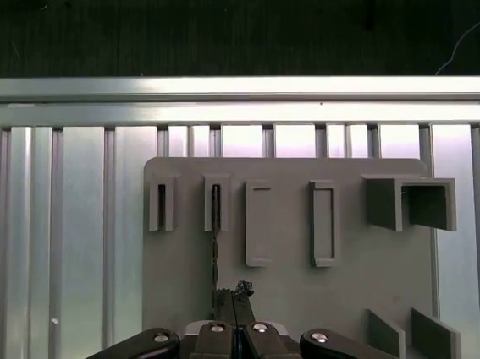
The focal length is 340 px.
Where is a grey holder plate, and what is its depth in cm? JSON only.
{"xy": [319, 231], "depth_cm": 23.1}
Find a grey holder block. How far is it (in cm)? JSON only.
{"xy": [438, 341], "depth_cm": 21.1}
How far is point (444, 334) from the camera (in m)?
0.206
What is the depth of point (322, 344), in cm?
10.5
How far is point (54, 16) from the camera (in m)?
1.090
